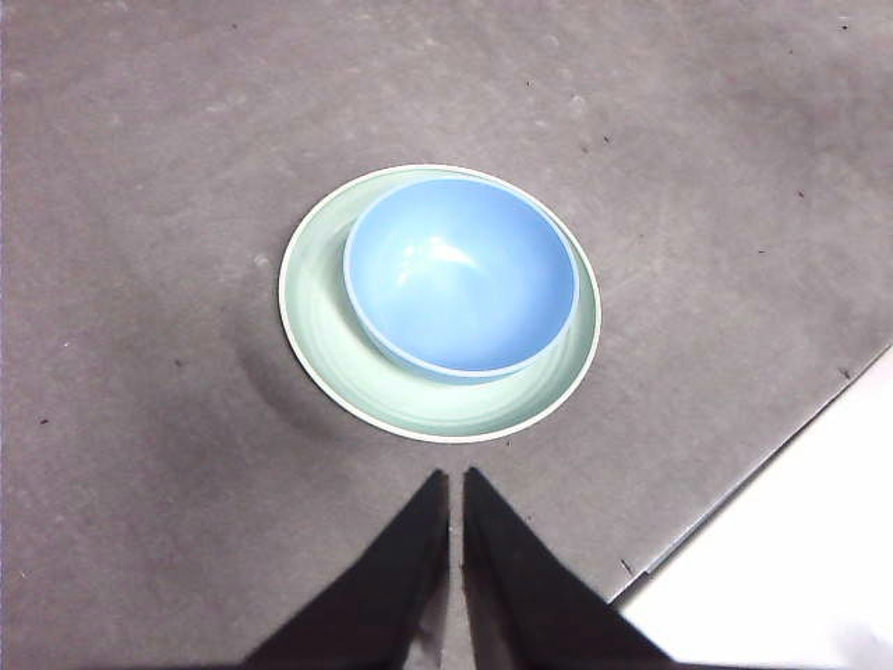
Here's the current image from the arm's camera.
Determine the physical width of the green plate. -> 202 mm
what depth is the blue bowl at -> 417 mm
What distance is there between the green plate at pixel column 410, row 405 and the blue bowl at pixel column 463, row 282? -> 96 mm
